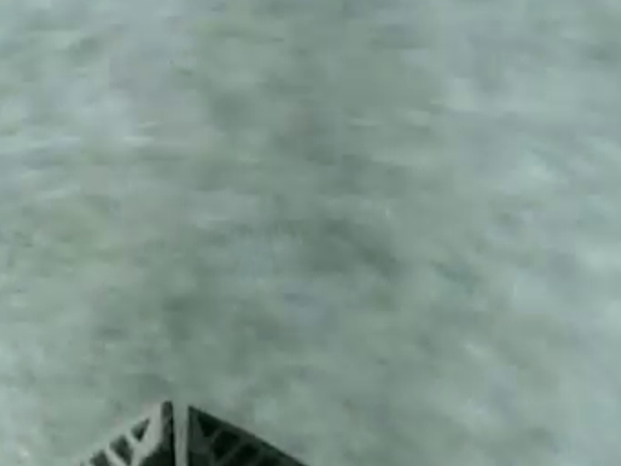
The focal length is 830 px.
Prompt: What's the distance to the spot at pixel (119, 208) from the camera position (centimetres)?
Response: 14.8 centimetres from the camera.

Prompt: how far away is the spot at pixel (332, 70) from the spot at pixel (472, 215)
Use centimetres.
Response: About 4.1 centimetres.

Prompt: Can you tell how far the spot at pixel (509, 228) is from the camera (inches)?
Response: I'd estimate 6.8 inches.

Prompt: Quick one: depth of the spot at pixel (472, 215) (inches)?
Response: Close to 6.7 inches.

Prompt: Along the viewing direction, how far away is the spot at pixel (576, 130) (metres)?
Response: About 0.182 metres from the camera.

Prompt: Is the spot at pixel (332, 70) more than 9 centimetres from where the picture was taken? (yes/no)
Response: Yes

